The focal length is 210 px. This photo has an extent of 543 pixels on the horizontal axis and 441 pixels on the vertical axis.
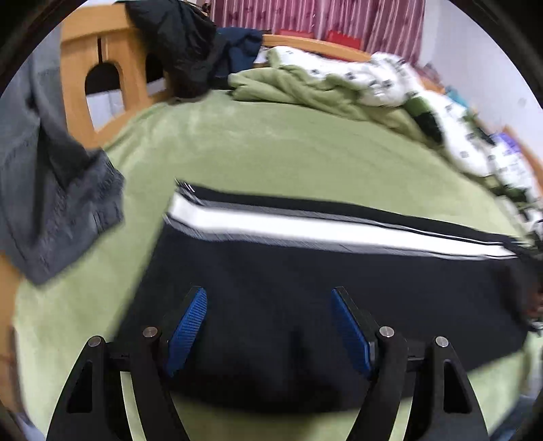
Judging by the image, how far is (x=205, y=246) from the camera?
8.15 inches

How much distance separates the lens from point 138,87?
0.392 m

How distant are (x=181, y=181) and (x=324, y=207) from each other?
0.213 metres

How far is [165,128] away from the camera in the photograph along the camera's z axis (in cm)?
41.3

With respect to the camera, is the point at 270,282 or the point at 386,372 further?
the point at 270,282

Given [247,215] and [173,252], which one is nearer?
[173,252]

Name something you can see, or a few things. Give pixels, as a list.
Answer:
- grey garment (51, 189)

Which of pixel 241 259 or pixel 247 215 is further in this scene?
pixel 247 215

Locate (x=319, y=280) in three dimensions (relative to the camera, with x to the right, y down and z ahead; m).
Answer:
(0.049, 0.042, 0.193)

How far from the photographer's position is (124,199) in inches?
10.39

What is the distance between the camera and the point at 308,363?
15.0 cm

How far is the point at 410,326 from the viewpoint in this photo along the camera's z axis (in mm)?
152

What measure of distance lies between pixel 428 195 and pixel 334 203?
25.9 cm

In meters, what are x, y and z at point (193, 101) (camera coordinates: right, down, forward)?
(-0.247, -0.449, 0.557)

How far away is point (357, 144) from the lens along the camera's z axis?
1.405 ft

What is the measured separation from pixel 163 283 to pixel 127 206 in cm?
15.8

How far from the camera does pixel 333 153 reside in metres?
0.382

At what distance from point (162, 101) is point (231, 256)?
64.7cm
